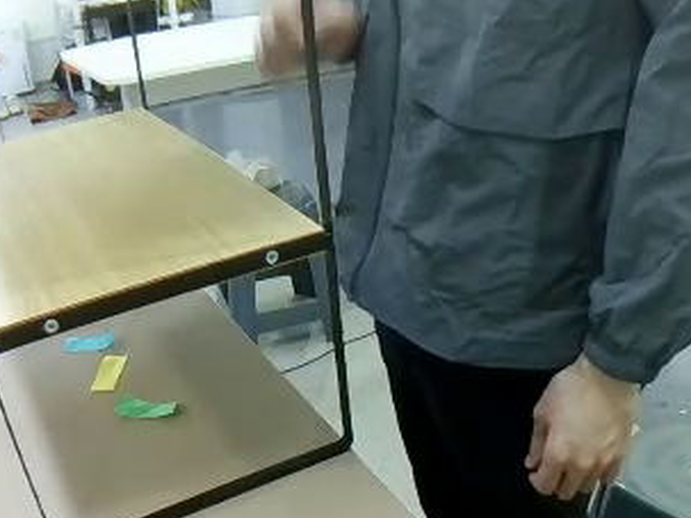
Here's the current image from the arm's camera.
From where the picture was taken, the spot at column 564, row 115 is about 55.9 cm away.
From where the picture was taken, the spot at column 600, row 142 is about 56.9 cm away.
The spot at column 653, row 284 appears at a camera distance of 50.9 cm.
